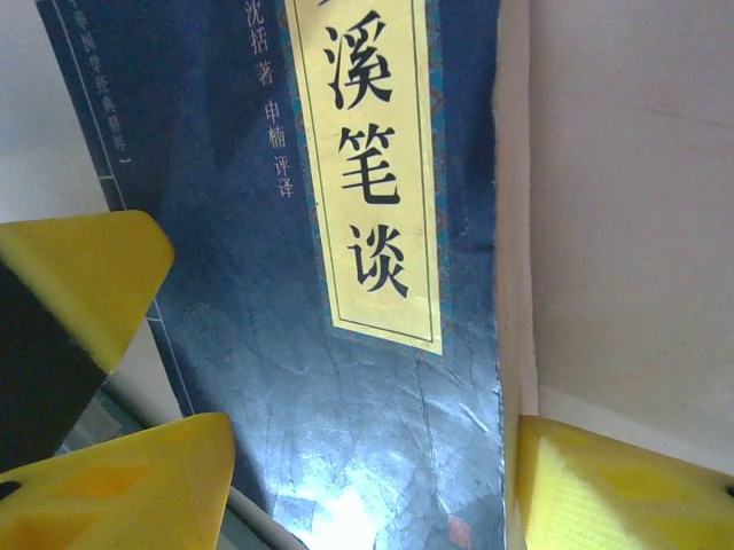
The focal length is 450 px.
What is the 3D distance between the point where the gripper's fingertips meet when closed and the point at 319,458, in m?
0.046

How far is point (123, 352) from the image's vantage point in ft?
0.307

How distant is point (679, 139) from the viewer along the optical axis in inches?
2.92

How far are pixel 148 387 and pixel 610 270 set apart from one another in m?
0.178

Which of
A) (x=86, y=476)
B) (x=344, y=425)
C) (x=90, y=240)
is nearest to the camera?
(x=86, y=476)

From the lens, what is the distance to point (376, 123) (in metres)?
0.082

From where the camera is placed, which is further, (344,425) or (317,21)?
(344,425)

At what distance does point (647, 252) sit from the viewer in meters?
0.083

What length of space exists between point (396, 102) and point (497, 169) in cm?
2.1

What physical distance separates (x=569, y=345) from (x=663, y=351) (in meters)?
0.017

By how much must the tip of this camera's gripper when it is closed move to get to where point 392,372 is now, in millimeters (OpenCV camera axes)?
(5, -11, 9)

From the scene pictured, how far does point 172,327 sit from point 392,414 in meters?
0.082

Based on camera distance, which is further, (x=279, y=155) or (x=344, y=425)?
(x=344, y=425)

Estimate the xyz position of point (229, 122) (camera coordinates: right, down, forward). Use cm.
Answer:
(-3.0, -3.5, 10.2)

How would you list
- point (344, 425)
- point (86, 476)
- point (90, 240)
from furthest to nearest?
point (344, 425), point (90, 240), point (86, 476)

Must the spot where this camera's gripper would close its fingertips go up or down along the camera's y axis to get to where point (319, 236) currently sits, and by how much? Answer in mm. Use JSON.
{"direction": "up", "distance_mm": 42}

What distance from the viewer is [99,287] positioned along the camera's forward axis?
92 mm

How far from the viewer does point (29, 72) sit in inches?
5.86

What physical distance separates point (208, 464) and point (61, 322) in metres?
0.039

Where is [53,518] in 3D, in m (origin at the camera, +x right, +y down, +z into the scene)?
(-0.042, 0.033, 0.060)

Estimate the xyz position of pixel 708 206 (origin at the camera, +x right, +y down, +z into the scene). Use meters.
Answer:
(0.059, -0.011, 0.076)

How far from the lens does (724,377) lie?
0.277ft

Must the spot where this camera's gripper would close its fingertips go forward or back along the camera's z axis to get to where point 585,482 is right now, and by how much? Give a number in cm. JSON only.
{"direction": "back", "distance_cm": 2.9}

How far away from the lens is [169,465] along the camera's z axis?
0.069 m

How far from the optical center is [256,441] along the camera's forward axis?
146 mm

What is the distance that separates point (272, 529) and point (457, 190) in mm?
166

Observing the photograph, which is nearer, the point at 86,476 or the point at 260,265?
the point at 86,476
